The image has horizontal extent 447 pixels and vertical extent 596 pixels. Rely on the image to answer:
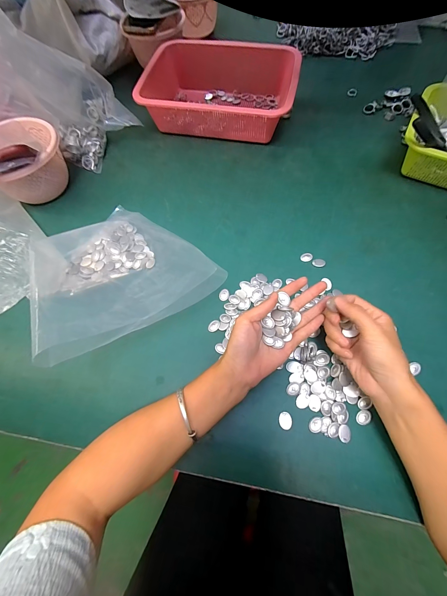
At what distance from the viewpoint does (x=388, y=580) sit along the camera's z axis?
2.456ft

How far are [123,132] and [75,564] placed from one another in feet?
2.21

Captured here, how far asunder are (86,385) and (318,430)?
306 millimetres

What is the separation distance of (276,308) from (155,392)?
195 millimetres

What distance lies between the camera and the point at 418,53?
62.8 cm

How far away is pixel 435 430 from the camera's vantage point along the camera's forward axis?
0.777ft

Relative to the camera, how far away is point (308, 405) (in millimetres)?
321

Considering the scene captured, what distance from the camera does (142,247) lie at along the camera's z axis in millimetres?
425

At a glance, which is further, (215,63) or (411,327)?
(215,63)

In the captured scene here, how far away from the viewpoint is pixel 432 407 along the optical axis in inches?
9.47

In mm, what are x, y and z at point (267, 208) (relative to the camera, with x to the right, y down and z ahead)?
(80, -162, 463)

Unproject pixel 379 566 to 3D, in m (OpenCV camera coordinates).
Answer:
(0.471, 0.810, 0.772)

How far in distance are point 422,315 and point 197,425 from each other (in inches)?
13.85

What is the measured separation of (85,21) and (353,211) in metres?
0.70

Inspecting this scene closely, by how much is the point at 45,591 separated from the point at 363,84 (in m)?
0.94

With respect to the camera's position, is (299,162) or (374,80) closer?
(299,162)

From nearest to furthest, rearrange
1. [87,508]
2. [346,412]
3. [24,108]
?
[87,508]
[346,412]
[24,108]

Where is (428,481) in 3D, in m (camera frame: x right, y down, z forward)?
(0.195, 0.175, 0.244)

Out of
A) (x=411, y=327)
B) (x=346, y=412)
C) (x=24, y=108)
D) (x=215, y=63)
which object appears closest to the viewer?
(x=346, y=412)

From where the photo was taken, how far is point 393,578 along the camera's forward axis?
29.35 inches

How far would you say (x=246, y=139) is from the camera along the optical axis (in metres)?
0.54

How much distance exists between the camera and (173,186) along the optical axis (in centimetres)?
49.5
